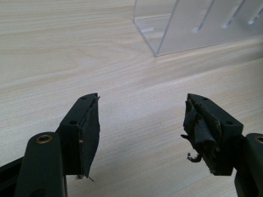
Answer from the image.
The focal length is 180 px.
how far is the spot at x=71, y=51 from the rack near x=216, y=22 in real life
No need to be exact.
149 mm
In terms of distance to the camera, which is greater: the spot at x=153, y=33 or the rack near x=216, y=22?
The spot at x=153, y=33
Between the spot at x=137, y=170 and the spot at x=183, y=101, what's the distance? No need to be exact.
77 mm
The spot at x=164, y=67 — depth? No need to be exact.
188 mm
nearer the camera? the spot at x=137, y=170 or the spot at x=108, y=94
The spot at x=137, y=170
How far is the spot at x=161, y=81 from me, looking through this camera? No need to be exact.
177 mm
